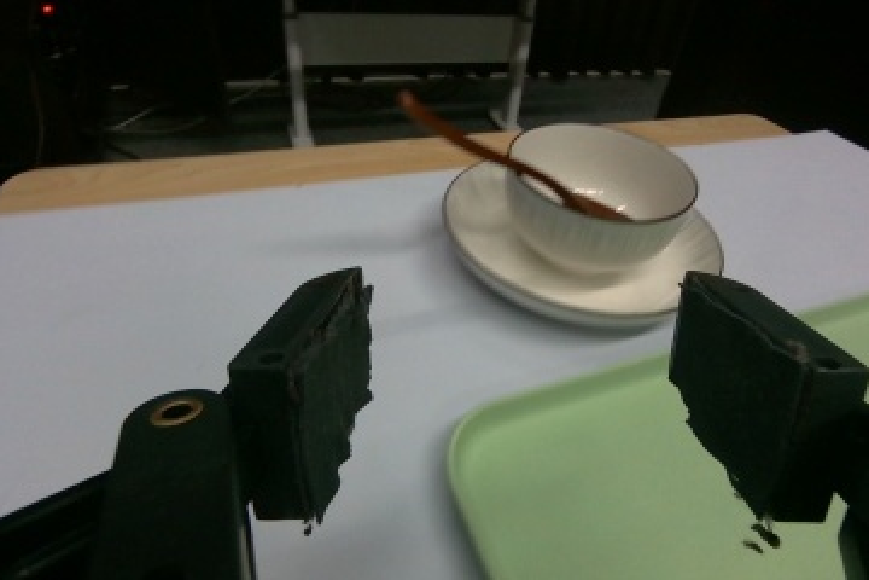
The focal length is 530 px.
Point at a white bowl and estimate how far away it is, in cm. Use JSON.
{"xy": [616, 167], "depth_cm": 35.4}
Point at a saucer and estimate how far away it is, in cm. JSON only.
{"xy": [628, 298], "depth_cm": 32.1}
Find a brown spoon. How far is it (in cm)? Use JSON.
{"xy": [418, 112], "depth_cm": 25.4}
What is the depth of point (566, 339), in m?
0.303
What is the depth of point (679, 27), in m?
2.488
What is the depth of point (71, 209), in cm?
34.0
